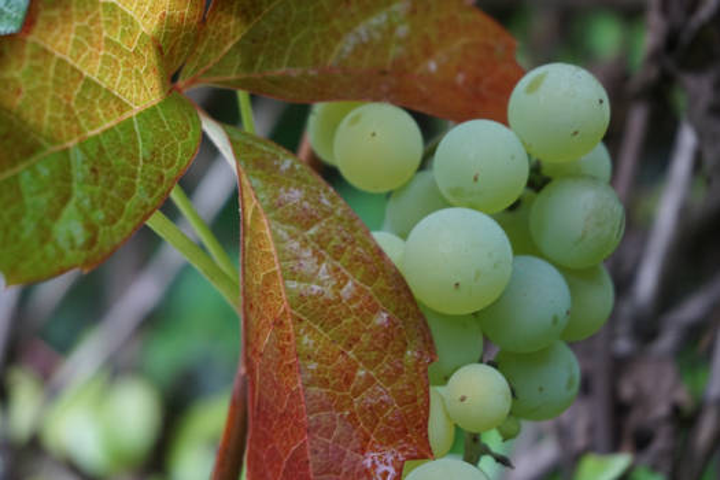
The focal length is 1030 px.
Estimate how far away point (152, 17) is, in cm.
11.8
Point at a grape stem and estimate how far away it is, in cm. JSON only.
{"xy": [196, 257], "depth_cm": 13.2}
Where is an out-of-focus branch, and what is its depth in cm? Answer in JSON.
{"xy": [141, 291], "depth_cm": 26.3}
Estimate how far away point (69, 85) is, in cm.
11.4
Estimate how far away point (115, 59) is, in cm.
11.6
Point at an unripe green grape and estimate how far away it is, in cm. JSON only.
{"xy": [457, 261], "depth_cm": 12.2}
